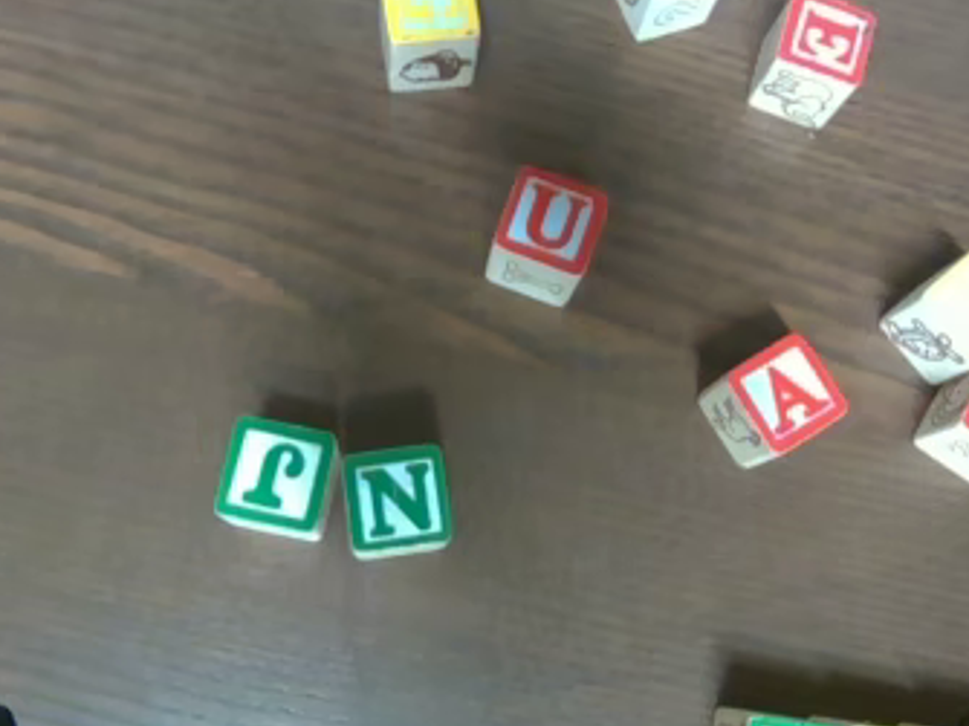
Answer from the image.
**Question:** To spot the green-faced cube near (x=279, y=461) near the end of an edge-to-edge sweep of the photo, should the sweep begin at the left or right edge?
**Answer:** right

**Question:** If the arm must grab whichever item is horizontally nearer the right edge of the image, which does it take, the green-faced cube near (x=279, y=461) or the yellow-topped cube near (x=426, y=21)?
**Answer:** the yellow-topped cube

